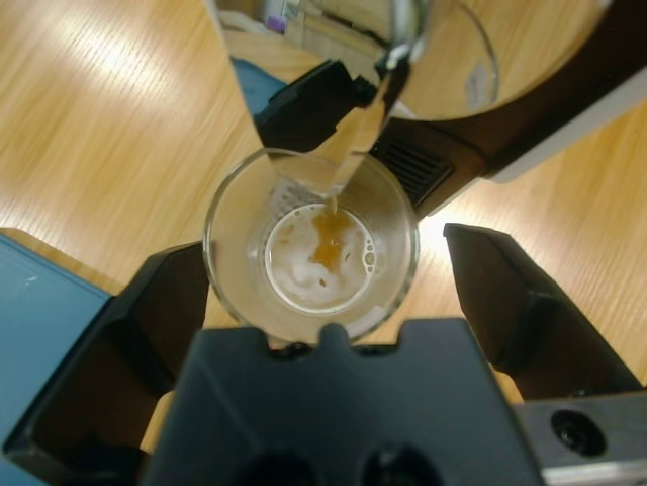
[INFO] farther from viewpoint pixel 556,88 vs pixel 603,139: pixel 603,139
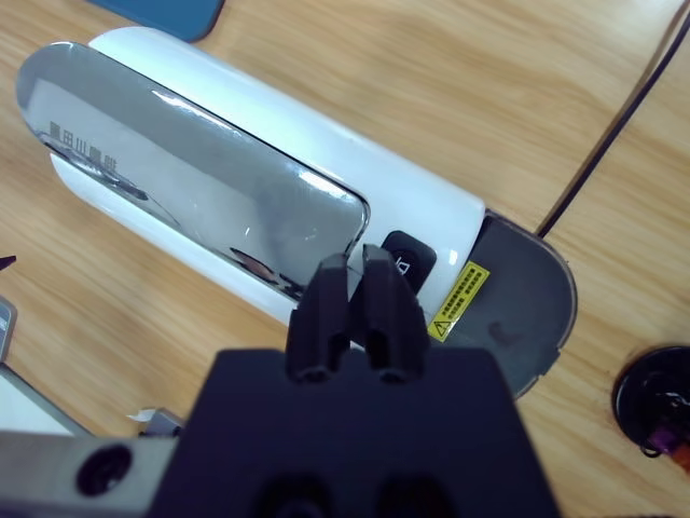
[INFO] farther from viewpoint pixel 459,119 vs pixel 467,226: pixel 459,119
